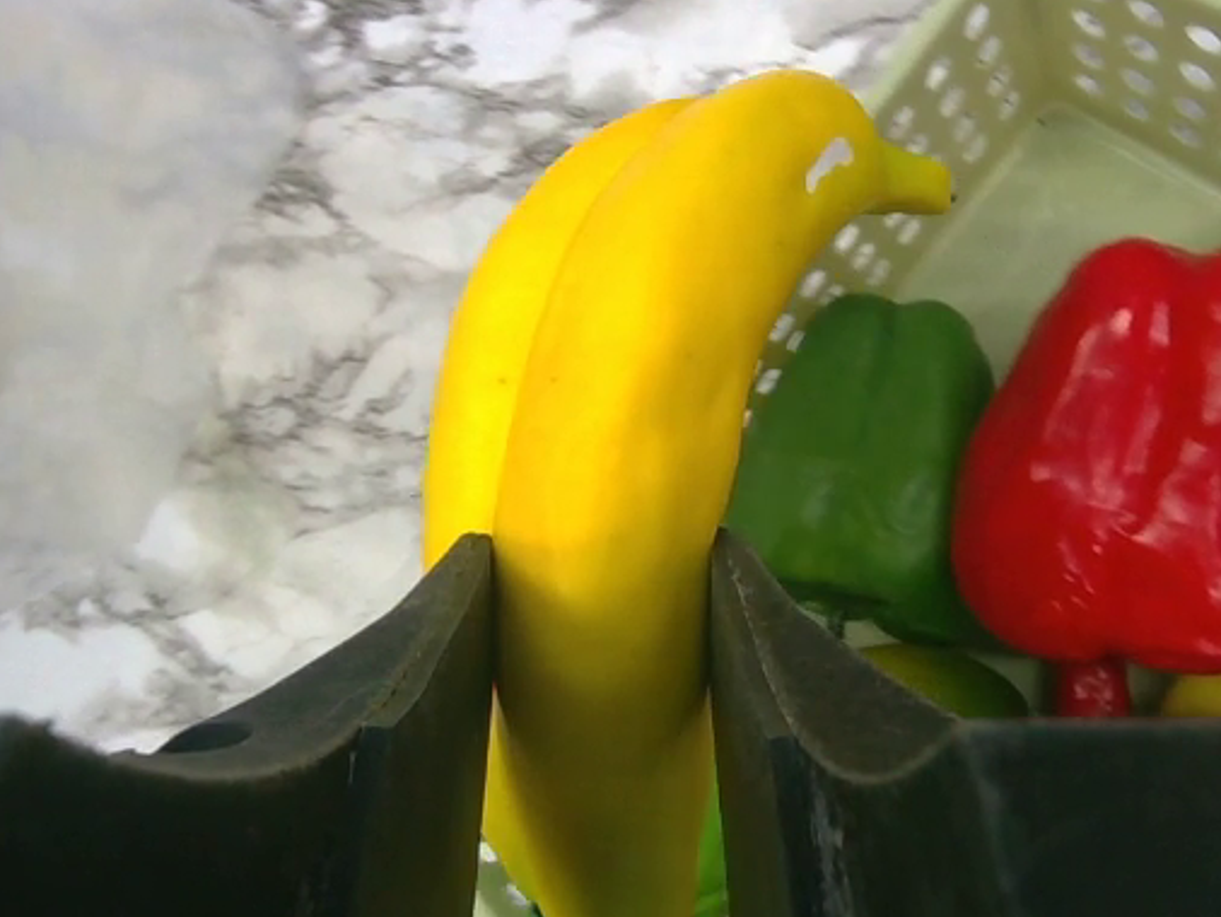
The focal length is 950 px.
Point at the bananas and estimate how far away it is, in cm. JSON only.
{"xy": [616, 329], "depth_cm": 12.7}
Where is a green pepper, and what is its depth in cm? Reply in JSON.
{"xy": [860, 428], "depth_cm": 23.9}
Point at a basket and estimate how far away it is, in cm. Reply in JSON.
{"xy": [1077, 18], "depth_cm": 23.3}
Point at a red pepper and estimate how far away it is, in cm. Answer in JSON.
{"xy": [1137, 452], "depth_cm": 18.2}
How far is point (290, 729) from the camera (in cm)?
7.6
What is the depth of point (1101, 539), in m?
0.185
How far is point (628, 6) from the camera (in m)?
0.362
